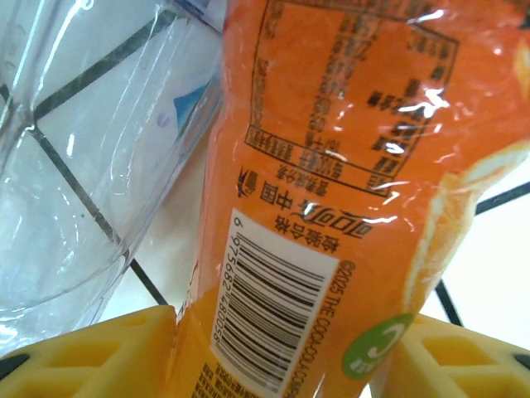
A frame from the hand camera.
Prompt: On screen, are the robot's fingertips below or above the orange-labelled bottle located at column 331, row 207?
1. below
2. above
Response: 1

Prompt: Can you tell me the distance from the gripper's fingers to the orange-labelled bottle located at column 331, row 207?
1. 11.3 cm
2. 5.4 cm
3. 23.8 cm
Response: 2

